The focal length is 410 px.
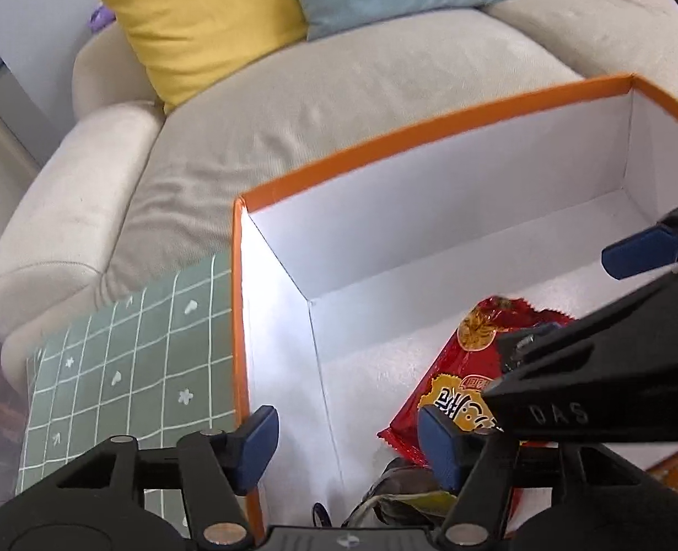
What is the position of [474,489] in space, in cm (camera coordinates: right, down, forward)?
(2.7, 4.1, 7.0)

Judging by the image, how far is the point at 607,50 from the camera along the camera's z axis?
44.5cm

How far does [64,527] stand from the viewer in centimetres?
4.9

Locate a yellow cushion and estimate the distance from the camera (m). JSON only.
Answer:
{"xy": [203, 20], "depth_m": 0.726}

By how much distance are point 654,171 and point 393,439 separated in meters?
0.27

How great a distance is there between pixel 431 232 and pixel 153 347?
0.894 ft

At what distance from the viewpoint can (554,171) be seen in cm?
26.8

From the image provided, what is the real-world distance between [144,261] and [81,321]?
11.4 centimetres

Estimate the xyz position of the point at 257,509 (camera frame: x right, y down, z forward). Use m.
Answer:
(-0.029, 0.079, 0.122)

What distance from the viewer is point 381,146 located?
0.782 feet

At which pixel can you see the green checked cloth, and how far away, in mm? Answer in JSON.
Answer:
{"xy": [125, 368], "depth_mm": 360}

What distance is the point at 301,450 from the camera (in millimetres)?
190

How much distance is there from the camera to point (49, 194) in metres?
0.61

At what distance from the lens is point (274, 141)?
50.7 cm

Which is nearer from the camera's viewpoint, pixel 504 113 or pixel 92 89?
pixel 504 113

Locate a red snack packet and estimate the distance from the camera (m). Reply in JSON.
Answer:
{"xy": [456, 390], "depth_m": 0.214}

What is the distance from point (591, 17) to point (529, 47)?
18.2cm

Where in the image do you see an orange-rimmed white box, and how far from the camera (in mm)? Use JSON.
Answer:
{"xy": [401, 142], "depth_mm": 238}

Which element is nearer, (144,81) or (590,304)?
(590,304)

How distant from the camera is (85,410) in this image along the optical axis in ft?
1.13

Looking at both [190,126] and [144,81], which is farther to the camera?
[144,81]
